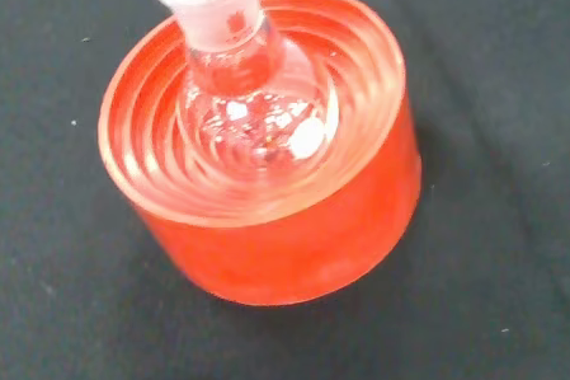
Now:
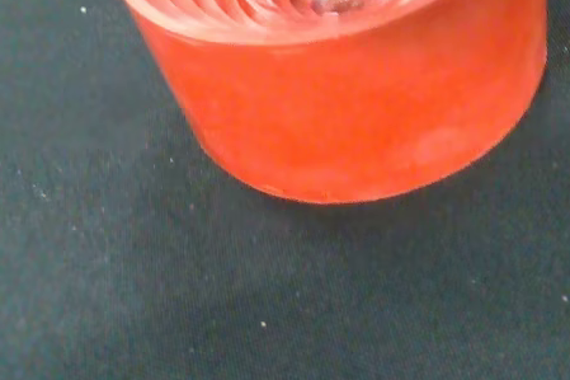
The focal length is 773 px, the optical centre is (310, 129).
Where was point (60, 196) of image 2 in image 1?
[62, 291]
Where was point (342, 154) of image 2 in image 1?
[266, 281]
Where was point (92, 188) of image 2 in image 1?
[86, 285]
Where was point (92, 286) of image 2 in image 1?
[88, 366]
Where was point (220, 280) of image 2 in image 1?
[181, 364]
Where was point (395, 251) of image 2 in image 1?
[303, 345]
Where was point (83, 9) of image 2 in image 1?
[73, 122]
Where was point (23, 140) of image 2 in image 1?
[31, 241]
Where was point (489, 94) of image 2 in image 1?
[369, 237]
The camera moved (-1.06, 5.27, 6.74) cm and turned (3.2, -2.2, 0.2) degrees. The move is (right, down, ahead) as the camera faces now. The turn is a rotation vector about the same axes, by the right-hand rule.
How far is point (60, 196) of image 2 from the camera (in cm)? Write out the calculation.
Same point in image 1: (62, 291)
Lens distortion: small
With the camera's turn undone = (62, 291) rotated by (-3.2, 2.2, -0.2) degrees = (92, 335)
Parallax in y = 335 − 196 = 139 px
Pixels from centre = 335 − 129 = 206 px
Depth = (focal length × move down − pixels from centre × move ahead) / parallax = (773 × 5.27 − 206 × 6.74) / 139 = (4073.71 − 1388.44) / 139 = 2685.27 / 139 = 19.3 cm
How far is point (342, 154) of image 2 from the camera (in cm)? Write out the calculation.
Same point in image 1: (266, 281)
Lens distortion: small
With the camera's turn undone = (266, 281) rotated by (-3.2, 2.2, -0.2) degrees = (296, 326)
Parallax in y = 326 − 154 = 172 px
Pixels from centre = 326 − 129 = 197 px
Depth = (focal length × move down − pixels from centre × move ahead) / parallax = (773 × 5.27 − 197 × 6.74) / 172 = (4073.71 − 1327.78) / 172 = 2745.93 / 172 = 16.0 cm
